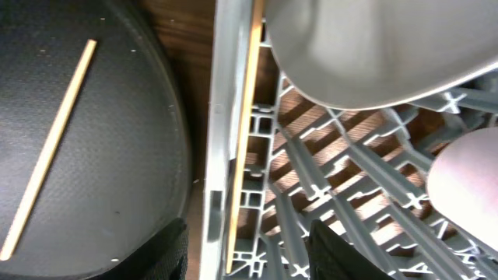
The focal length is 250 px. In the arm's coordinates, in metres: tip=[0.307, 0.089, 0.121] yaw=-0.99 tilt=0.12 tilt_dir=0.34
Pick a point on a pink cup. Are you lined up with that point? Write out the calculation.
Pink cup: at (467, 179)
Going straight down, the gripper lands at: (243, 139)
Offset right in the image: about 0.141 m
Offset up in the image: about -0.010 m
Image right, in the arm's axes = (cos(yaw), sin(yaw)) = (cos(-0.99), sin(-0.99)) = (0.549, -0.836)
Image up, in the arm's axes = (-sin(yaw), cos(yaw)) = (0.836, 0.549)
Move = offset right * image right + offset up * image up = 0.141 * (0.549, -0.836) + (-0.010) * (0.836, 0.549) = (0.069, -0.123) m
Goal = tip + move = (0.307, 0.089) + (0.069, -0.123) = (0.376, -0.034) m
Distance to move = sqrt(0.069^2 + (-0.123)^2) = 0.141 m
Lined up (within 0.02 m)? 0.141 >= 0.02, so no
